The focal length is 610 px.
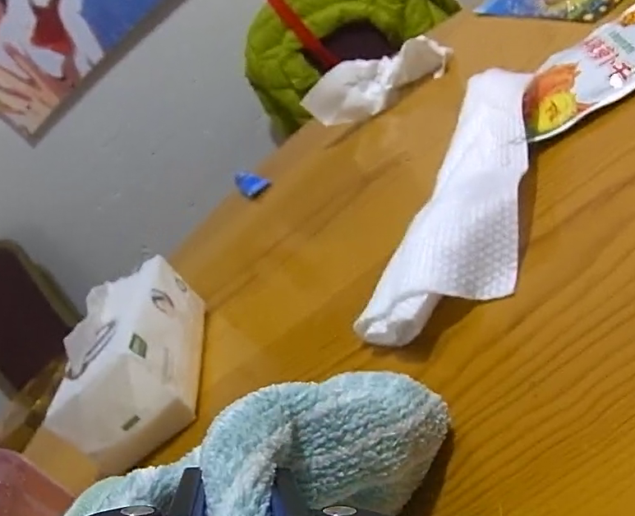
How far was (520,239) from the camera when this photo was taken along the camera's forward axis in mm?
282

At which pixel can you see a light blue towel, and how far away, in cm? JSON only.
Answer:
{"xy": [329, 428], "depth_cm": 13.8}

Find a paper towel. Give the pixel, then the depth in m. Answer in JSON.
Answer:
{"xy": [460, 214], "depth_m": 0.303}

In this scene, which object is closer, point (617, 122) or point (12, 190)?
point (617, 122)

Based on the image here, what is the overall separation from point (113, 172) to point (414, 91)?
1.595 meters

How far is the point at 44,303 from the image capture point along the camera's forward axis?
74.79 inches

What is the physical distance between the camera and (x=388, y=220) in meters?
0.417

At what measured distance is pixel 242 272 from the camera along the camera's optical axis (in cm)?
55.9

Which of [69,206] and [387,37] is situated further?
[69,206]

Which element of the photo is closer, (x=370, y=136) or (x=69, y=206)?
(x=370, y=136)

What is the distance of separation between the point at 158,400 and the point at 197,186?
5.571 feet

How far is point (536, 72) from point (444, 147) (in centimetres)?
9.0

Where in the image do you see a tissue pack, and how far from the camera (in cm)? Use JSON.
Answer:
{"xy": [140, 354], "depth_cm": 40.8}

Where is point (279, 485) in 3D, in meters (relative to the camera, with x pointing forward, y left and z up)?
(0.112, 0.007, -0.043)

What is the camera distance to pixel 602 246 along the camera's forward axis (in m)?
0.238

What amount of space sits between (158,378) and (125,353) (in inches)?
1.14

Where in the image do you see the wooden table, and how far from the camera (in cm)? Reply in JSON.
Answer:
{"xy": [632, 338], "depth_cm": 19.3}

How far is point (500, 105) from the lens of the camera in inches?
14.22

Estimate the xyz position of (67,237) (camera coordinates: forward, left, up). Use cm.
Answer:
(204.6, 87.0, 9.0)

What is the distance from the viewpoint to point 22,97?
1.869m

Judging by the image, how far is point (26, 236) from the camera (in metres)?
2.022

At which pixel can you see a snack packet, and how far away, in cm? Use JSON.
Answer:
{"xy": [624, 58], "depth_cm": 32.9}
